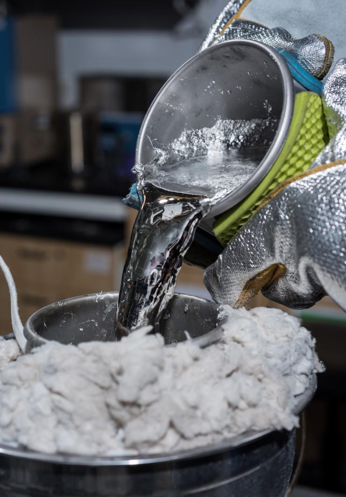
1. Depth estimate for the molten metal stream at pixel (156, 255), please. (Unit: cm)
61 cm
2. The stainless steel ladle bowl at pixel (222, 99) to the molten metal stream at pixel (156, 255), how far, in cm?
15 cm
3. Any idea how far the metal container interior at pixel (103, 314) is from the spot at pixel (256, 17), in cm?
30 cm
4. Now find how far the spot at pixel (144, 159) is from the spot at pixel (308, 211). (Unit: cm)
14 cm
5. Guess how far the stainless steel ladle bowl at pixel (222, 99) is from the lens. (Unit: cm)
69 cm
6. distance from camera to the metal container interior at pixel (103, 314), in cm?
65 cm
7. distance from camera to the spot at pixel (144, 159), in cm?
67 cm
